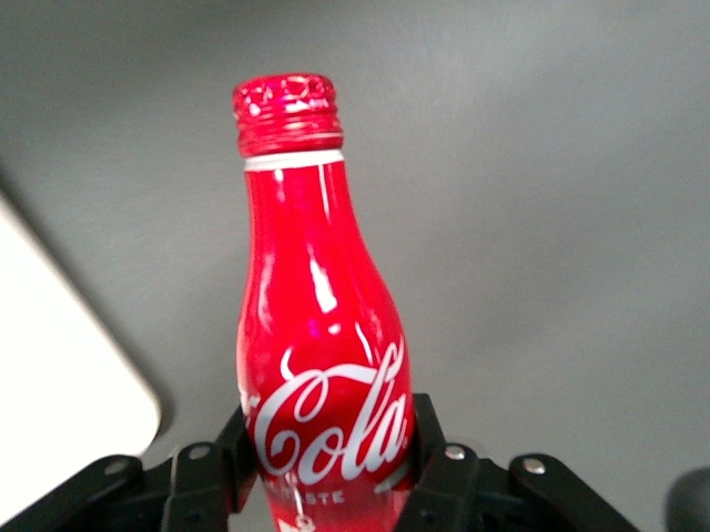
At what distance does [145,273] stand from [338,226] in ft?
0.87

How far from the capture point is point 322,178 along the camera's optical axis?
0.335ft

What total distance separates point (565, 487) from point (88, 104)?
1.138ft

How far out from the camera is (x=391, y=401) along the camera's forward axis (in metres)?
0.11

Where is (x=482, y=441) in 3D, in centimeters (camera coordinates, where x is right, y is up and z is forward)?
(10.5, -15.2, 36.8)

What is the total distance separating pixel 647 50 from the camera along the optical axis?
31.8cm

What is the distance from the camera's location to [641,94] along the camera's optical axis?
0.32 meters

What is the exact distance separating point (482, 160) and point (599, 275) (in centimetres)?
13.9

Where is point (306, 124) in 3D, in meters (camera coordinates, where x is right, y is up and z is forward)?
(-0.012, 0.033, 0.100)

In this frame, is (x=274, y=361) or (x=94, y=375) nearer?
(x=274, y=361)

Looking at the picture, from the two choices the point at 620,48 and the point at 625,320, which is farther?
the point at 625,320

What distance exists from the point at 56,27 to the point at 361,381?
32.9cm

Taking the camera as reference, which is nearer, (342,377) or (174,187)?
(342,377)

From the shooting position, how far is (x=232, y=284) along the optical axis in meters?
0.33

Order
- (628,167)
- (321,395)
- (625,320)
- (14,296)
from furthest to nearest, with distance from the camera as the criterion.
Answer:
(625,320), (628,167), (14,296), (321,395)

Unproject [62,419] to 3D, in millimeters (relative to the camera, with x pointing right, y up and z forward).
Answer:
(-233, -120, 331)

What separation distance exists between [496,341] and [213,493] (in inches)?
11.91

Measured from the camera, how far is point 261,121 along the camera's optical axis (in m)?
0.10

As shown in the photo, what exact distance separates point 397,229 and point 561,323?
0.526 ft

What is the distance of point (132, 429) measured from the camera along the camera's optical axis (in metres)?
0.34

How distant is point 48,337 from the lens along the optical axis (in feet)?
1.04

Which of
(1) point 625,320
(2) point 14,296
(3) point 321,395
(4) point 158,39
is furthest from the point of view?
(1) point 625,320

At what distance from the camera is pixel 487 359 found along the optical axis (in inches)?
13.95
